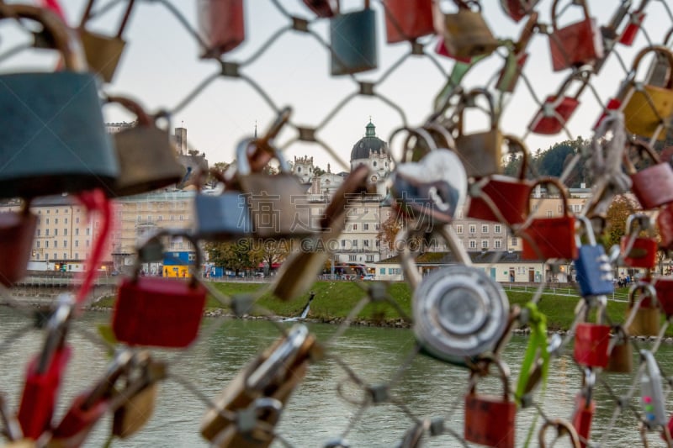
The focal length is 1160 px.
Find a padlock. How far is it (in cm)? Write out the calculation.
Pixel: (45, 373)
Endpoints: (29, 437), (67, 294)
Size in pixels = sqrt((67 - 29)**2 + (437 - 294)**2) = 148 px
Real size ~ 6.7 cm
Depth = focal length * real size / size in pixels = 1160 * 6.7 / 148 = 52.5 cm
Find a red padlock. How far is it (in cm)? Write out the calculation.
Pixel: (159, 305)
Endpoints: (142, 345), (188, 234)
Size in pixels = sqrt((188 - 142)**2 + (345 - 234)**2) = 120 px
Real size ~ 5.9 cm
Depth = focal length * real size / size in pixels = 1160 * 5.9 / 120 = 57.0 cm
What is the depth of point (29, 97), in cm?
52.5
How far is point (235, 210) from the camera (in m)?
0.58
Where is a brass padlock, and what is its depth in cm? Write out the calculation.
Pixel: (143, 155)
Endpoints: (134, 101), (149, 191)
Size in pixels = sqrt((149 - 134)**2 + (191 - 101)**2) = 91 px
Real size ~ 4.6 cm
Depth = focal length * real size / size in pixels = 1160 * 4.6 / 91 = 58.6 cm
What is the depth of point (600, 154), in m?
0.89
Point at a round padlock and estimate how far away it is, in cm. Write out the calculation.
Pixel: (458, 313)
Endpoints: (424, 350), (491, 279)
Size in pixels = sqrt((491 - 424)**2 + (350 - 279)**2) = 98 px
Real size ~ 5.6 cm
Depth = focal length * real size / size in pixels = 1160 * 5.6 / 98 = 66.3 cm
